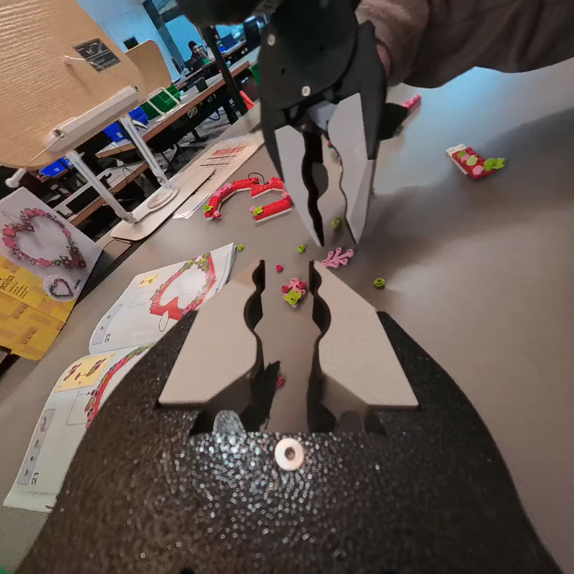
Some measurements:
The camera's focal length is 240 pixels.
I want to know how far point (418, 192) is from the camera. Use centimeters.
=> 23.6 cm
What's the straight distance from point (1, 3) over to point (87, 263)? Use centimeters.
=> 36.3 cm
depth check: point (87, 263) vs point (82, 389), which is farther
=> Point (87, 263)
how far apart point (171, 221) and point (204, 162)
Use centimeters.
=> 23.4 cm
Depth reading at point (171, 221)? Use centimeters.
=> 43.1 cm
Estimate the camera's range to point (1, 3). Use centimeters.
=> 33.2 cm
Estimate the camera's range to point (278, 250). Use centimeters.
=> 26.5 cm
